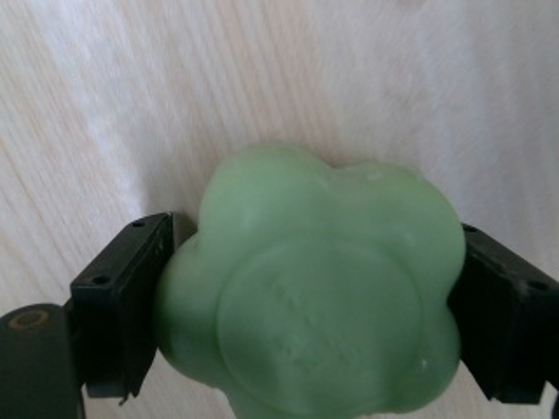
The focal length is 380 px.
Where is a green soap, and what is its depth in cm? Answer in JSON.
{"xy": [304, 322], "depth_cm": 6.5}
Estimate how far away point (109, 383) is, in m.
0.067
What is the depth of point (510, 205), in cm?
10.0
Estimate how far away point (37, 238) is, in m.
0.105
